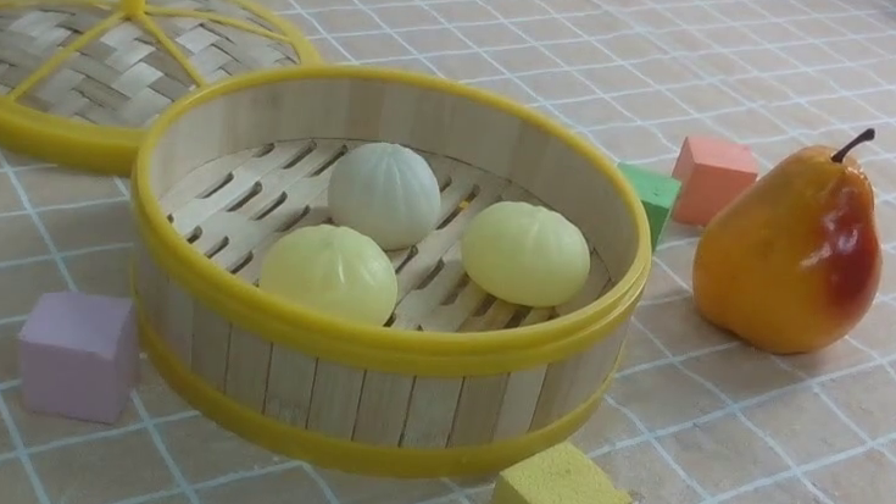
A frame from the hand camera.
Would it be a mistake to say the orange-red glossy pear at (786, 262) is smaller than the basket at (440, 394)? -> No
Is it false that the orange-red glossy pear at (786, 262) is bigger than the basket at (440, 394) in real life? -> Yes
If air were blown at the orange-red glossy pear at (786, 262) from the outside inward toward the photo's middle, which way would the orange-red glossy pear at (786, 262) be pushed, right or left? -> Left
